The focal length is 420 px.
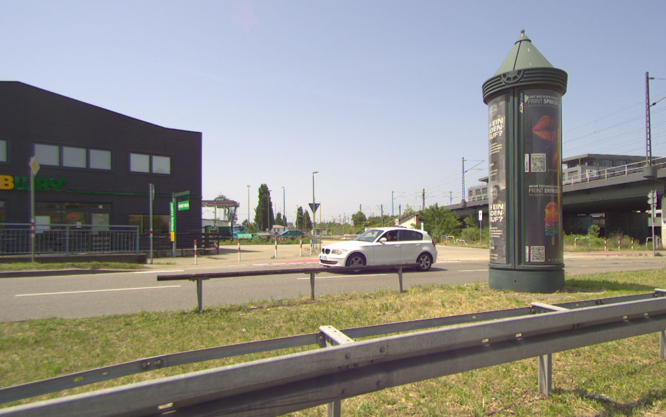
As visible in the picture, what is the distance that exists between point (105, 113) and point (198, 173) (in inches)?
228

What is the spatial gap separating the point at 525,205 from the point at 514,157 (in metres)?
0.97

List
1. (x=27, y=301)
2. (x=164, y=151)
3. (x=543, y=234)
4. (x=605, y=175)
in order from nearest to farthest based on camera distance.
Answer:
(x=27, y=301) → (x=543, y=234) → (x=164, y=151) → (x=605, y=175)

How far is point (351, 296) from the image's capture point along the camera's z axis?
7636 mm

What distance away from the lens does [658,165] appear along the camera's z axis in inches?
1380

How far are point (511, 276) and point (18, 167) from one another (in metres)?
23.6

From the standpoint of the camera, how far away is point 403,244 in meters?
13.6

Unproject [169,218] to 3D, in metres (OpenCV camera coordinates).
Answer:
(-9.92, 0.59, 25.81)

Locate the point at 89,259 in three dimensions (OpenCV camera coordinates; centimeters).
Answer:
(-858, 176, 1507)

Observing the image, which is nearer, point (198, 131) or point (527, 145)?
point (527, 145)

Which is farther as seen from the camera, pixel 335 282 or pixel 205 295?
pixel 335 282

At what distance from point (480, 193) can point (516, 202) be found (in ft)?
217

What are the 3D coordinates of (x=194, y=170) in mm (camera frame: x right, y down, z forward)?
(-8673, -2257, 26762)

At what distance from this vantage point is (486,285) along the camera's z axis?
28.9ft

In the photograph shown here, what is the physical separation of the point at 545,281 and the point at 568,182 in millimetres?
45505

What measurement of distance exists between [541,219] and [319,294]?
468 centimetres

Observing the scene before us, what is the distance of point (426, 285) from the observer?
869 cm

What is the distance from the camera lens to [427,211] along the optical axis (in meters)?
62.9

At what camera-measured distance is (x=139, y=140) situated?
81.7 feet

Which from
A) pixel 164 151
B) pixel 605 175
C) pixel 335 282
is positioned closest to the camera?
pixel 335 282

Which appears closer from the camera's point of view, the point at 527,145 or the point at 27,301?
the point at 27,301

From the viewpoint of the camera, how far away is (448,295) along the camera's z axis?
765 cm

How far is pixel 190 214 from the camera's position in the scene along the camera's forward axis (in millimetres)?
26578
